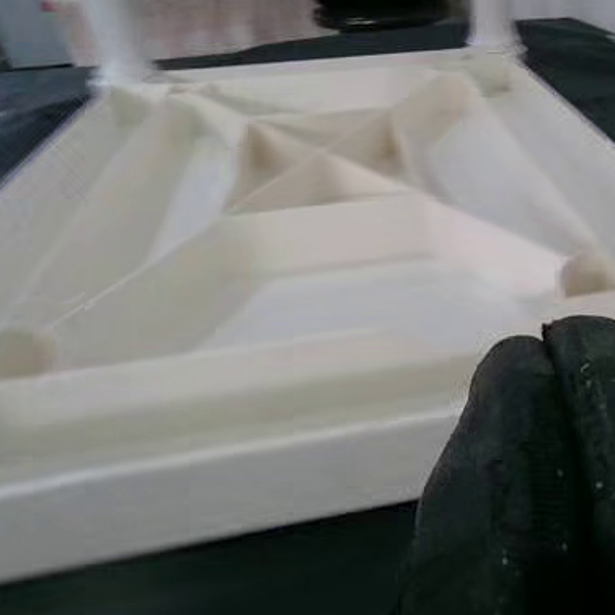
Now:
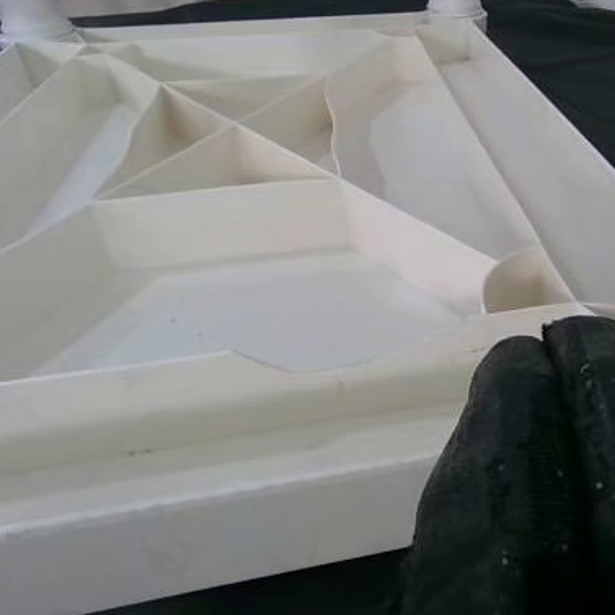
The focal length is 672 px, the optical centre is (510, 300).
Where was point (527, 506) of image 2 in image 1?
on the gripper
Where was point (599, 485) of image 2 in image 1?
on the gripper
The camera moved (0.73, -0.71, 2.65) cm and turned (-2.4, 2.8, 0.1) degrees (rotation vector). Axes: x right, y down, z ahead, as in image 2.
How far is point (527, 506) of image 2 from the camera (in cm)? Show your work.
Same point in image 1: it moves with the camera, so can't triangulate
Depth by eye ~ 6.1 cm
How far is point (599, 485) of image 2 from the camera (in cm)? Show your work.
Same point in image 1: it moves with the camera, so can't triangulate
Depth by eye ~ 6.4 cm
